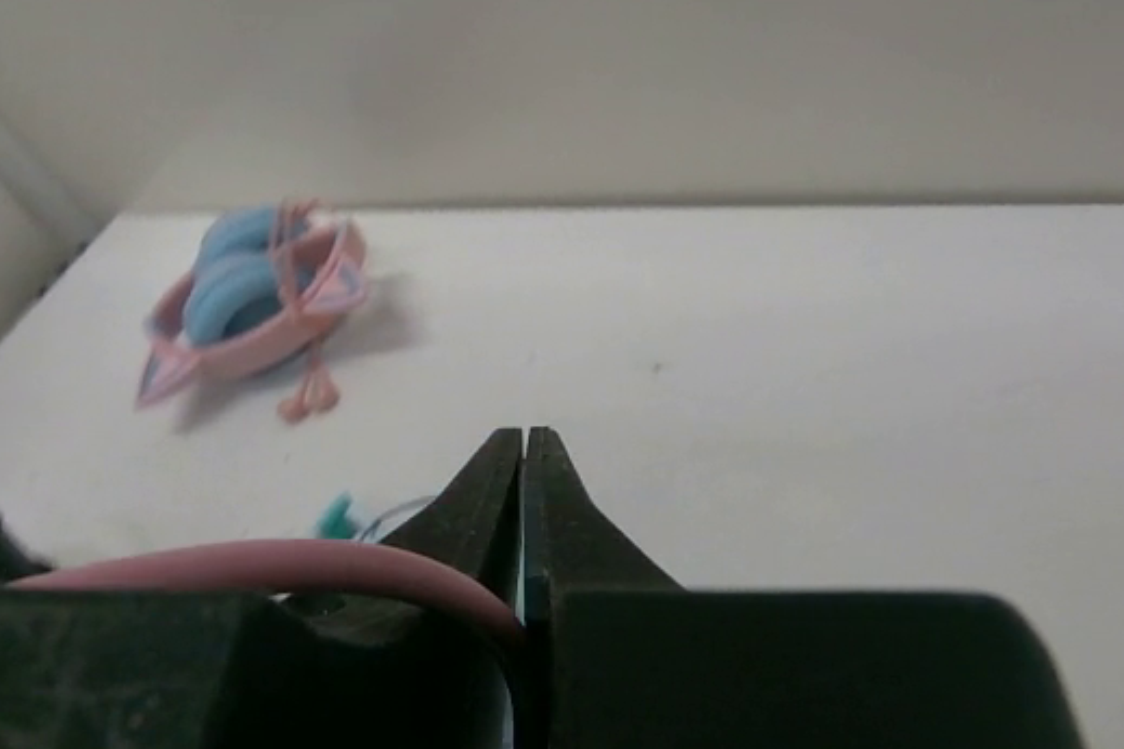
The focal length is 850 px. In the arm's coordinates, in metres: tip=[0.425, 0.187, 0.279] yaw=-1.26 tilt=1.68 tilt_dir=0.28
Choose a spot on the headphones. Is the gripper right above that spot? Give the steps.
Headphones: at (273, 278)
Going straight down, the gripper lands: below the image
Error right in the image ≈ -0.240 m
Error up in the image ≈ 0.334 m
Image right, in the arm's axes = (cos(yaw), sin(yaw)) = (cos(-1.26), sin(-1.26)) = (0.306, -0.952)
Image up, in the arm's axes = (-sin(yaw), cos(yaw)) = (0.952, 0.306)
Move = error right · image right + error up · image up = -0.240 · (0.306, -0.952) + 0.334 · (0.952, 0.306) = (0.245, 0.331) m
New position = tip + move = (0.425, 0.187) + (0.245, 0.331) = (0.670, 0.518) m
Length of the move = √(0.245² + 0.331²) = 0.412 m
Lined up (within 0.02 m)? 0.412 ≥ 0.02, so no
